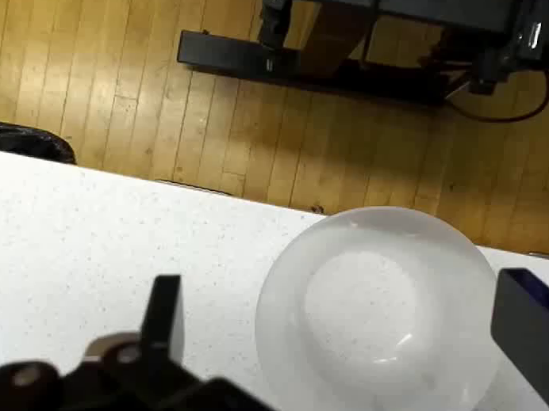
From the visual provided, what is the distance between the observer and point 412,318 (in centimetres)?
55.7

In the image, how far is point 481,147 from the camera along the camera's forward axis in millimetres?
1432

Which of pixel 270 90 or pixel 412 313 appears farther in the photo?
pixel 270 90

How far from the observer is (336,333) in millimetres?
556

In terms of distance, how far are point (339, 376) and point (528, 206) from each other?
1.054 meters

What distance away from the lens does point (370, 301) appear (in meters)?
0.555

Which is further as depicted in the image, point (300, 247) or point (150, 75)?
point (150, 75)

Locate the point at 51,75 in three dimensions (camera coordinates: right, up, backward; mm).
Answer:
(-541, 316, -1382)

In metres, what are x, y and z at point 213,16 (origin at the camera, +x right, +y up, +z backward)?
(-0.146, 0.450, -1.390)

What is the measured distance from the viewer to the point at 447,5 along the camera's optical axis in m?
0.512

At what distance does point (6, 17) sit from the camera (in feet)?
4.495

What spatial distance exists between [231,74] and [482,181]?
2.142ft

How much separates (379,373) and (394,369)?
15mm

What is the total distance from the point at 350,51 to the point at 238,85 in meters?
0.477

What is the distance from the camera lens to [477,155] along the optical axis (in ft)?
4.699

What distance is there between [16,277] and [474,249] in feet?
1.364

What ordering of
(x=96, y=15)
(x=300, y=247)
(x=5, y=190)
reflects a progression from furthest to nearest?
(x=96, y=15)
(x=5, y=190)
(x=300, y=247)

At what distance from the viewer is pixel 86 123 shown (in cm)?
139.2

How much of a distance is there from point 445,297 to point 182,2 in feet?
3.549

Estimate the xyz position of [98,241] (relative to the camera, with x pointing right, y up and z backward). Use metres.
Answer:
(-0.169, -0.035, -0.544)

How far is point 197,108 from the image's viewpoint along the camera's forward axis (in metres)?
1.402

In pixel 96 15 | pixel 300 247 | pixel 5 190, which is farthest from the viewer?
pixel 96 15

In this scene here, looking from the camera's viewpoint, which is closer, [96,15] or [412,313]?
[412,313]
